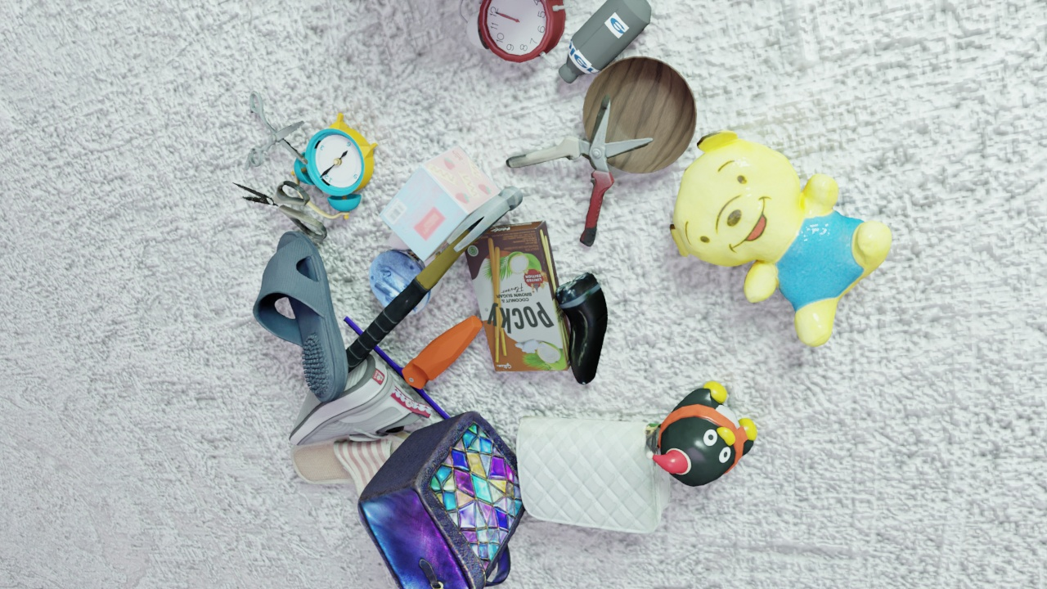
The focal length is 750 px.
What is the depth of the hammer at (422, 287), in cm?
89.0
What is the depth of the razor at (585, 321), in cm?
90.6
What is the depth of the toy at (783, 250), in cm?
75.7
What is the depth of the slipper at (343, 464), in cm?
115.6
